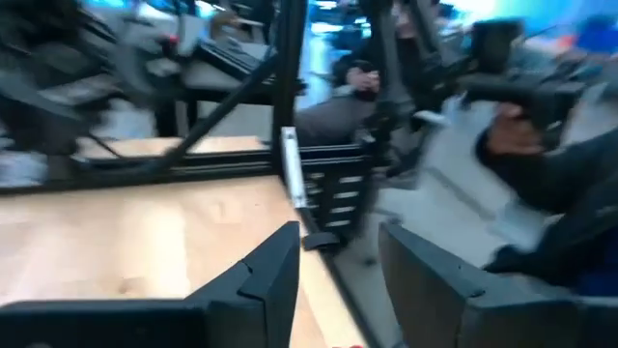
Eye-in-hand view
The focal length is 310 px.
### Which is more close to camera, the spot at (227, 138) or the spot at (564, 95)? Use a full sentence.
Of the two, the spot at (227, 138) and the spot at (564, 95), the one nearest the camera is the spot at (564, 95).

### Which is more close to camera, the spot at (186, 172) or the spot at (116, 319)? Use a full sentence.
Of the two, the spot at (186, 172) and the spot at (116, 319), the one nearest the camera is the spot at (116, 319).

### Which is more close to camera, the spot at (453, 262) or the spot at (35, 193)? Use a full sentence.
Of the two, the spot at (453, 262) and the spot at (35, 193), the one nearest the camera is the spot at (453, 262).

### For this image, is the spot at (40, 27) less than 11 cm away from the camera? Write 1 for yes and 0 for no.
0

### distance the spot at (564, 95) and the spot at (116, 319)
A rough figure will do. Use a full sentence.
The distance of the spot at (564, 95) from the spot at (116, 319) is about 45 cm.

